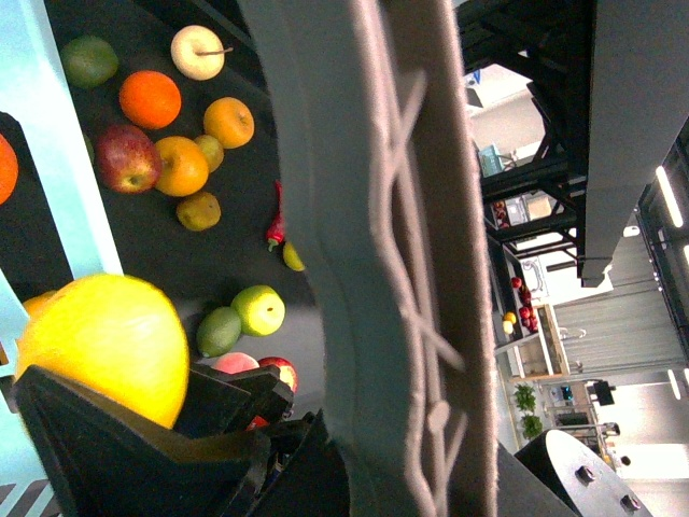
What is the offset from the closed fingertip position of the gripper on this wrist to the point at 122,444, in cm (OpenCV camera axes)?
(-6.5, 2.4, 0.6)

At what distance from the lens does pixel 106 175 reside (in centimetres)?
50.1

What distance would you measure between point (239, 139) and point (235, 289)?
0.250 metres

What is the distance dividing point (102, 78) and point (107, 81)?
0.142 ft

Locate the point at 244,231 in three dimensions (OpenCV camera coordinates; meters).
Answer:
(-0.171, -0.055, 0.744)

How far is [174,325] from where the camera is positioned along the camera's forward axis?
0.155 metres

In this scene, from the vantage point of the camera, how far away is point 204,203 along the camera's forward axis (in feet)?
2.022

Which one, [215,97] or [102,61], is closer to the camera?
[102,61]

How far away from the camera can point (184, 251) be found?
61.8 cm

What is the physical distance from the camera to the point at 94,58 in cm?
50.4

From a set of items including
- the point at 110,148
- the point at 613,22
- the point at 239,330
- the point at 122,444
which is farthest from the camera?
the point at 239,330

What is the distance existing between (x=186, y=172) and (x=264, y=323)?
24.1 cm

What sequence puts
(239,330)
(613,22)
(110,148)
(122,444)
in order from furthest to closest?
1. (239,330)
2. (110,148)
3. (613,22)
4. (122,444)

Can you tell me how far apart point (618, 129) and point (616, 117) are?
0.033m

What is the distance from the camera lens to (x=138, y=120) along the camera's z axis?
1.860ft

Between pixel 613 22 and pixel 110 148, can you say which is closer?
pixel 613 22

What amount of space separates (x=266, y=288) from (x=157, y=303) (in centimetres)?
52.2

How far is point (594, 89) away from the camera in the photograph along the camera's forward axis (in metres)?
0.419

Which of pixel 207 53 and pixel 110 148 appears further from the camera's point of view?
pixel 207 53

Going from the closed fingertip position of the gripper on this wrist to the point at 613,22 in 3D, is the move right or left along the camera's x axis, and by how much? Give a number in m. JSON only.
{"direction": "right", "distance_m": 0.197}

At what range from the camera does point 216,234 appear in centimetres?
68.3

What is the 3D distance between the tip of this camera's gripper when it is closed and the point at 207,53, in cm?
70.3

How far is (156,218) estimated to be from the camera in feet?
1.929

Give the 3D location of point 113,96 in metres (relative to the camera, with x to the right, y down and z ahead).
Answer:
(-0.305, -0.221, 0.564)

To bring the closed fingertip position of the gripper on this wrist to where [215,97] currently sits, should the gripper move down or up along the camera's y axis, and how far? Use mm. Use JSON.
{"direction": "up", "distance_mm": 316}

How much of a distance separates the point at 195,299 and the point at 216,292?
0.044m

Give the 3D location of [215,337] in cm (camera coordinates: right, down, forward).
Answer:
(-17.4, 10.2, 58.6)
